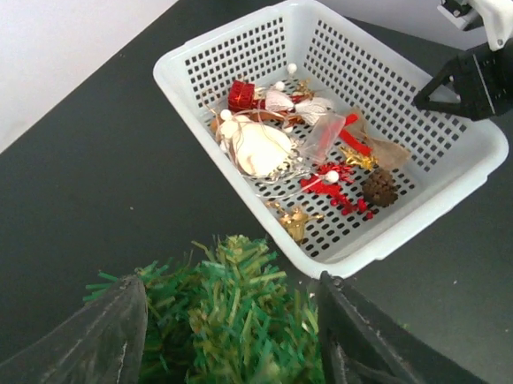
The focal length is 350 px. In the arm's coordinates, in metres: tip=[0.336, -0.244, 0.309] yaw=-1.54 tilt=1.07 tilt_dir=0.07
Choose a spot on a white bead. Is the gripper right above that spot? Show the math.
White bead: pixel (331, 176)
Going straight down, the gripper lands at: (240, 329)
Error right in the picture ~ 0.104 m
Error up in the picture ~ 0.222 m
Picture right, in the arm's axes = (cos(yaw), sin(yaw)) = (cos(-1.54), sin(-1.54)) = (0.031, -1.000)
Picture up, in the arm's axes = (-sin(yaw), cos(yaw)) = (1.000, 0.031)
Move = error right * picture right + error up * picture up = 0.104 * (0.031, -1.000) + 0.222 * (1.000, 0.031) = (0.225, -0.097) m
Target = tip + move = (0.336, -0.244) + (0.225, -0.097) = (0.561, -0.341) m
Distance to move = sqrt(0.225**2 + (-0.097)**2) = 0.245 m
Lined up (within 0.02 m)? 0.245 >= 0.02, so no
